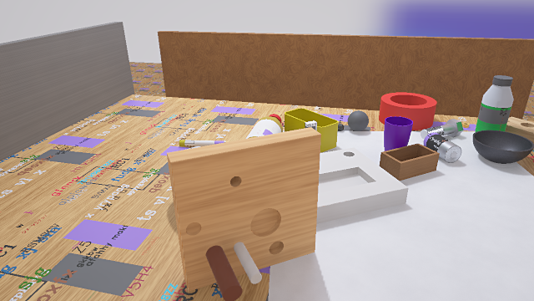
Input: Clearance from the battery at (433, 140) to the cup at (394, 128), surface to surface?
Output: about 4.7cm
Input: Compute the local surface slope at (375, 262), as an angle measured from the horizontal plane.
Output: about 0°
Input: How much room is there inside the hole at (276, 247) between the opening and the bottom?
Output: about 1.0cm
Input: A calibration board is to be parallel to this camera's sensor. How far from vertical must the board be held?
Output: about 25°
